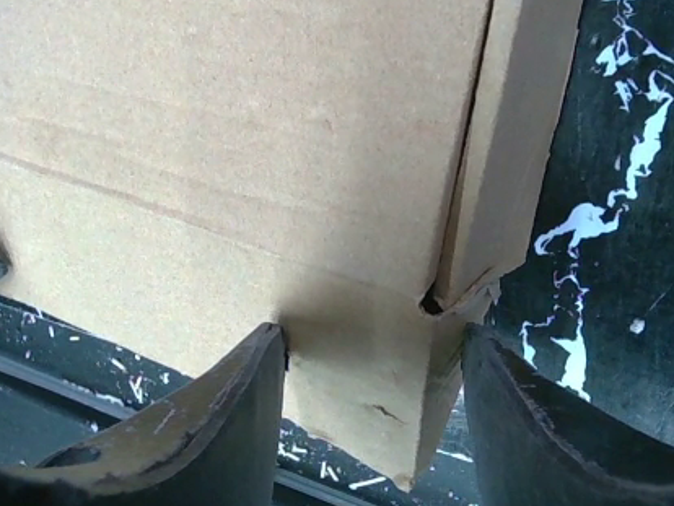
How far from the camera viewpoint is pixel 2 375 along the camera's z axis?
33.7cm

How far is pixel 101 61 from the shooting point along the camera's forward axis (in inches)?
6.38

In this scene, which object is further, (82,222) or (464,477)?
(464,477)

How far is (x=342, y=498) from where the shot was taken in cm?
24.3

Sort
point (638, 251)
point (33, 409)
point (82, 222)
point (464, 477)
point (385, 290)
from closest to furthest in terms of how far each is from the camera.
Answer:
1. point (385, 290)
2. point (638, 251)
3. point (82, 222)
4. point (464, 477)
5. point (33, 409)

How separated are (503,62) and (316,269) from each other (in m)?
0.058

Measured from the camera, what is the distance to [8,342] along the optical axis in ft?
1.145

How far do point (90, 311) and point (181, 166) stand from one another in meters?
0.063

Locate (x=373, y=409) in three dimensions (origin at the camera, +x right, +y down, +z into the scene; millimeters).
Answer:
(8, 35, 144)

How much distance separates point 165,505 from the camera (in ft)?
0.221

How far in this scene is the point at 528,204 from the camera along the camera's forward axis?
157mm

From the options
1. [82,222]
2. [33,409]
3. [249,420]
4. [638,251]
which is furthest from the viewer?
[33,409]

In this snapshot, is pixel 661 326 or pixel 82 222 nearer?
pixel 661 326

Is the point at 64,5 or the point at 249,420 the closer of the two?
the point at 249,420

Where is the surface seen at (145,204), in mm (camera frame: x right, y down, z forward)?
(-48, -12, 164)

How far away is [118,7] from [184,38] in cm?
2.2

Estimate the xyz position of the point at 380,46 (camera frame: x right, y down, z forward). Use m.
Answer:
(0.008, -0.039, 0.121)

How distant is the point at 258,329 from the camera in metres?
0.143

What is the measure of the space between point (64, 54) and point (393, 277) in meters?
0.106

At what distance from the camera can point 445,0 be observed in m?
0.113

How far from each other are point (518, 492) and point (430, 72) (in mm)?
73

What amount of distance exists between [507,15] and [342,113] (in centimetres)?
3.6

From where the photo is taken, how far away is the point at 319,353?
0.482ft
